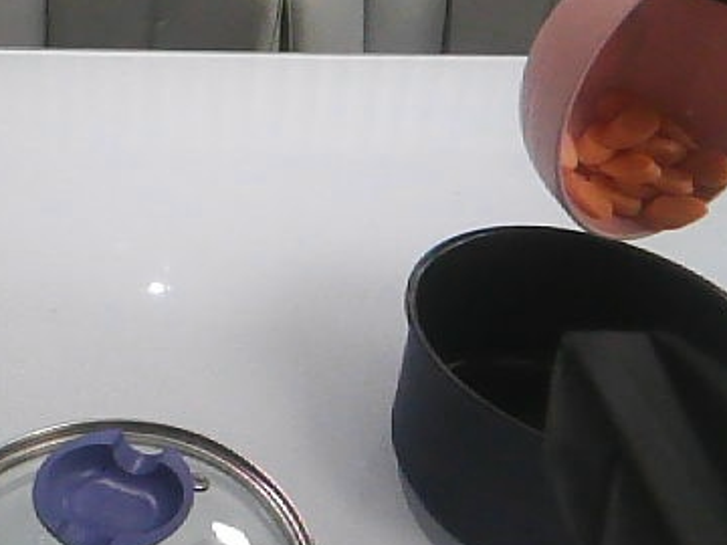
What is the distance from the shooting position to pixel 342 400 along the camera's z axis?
530 millimetres

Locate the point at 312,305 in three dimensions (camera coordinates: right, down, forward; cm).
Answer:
(-3.1, 2.0, 59.4)

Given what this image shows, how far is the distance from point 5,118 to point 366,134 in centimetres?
28.1

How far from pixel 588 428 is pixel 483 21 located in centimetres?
117.7

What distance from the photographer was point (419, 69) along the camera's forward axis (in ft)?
3.01

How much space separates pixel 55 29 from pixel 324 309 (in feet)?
2.10

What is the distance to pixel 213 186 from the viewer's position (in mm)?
691

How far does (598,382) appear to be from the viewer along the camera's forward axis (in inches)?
4.01

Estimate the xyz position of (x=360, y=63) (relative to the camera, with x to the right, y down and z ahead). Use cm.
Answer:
(-0.2, -19.2, 90.5)

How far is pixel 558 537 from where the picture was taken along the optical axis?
0.43 m

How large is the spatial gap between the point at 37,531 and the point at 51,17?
767 millimetres

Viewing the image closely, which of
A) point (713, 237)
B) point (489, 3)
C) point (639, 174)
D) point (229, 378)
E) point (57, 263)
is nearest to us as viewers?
point (639, 174)

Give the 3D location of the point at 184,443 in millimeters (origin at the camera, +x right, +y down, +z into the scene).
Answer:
(-85, 80, 477)

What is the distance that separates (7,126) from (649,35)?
47.4 cm

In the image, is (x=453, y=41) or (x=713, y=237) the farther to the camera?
(x=453, y=41)

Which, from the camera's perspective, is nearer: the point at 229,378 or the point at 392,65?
the point at 229,378

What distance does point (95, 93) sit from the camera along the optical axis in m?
0.78

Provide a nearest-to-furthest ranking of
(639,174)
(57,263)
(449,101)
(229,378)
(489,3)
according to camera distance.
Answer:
(639,174)
(229,378)
(57,263)
(449,101)
(489,3)

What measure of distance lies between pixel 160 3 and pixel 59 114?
358mm

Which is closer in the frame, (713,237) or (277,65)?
(713,237)

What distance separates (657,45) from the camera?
45.5 centimetres

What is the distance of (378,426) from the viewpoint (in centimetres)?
52.0

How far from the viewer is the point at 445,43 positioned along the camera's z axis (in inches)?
48.87
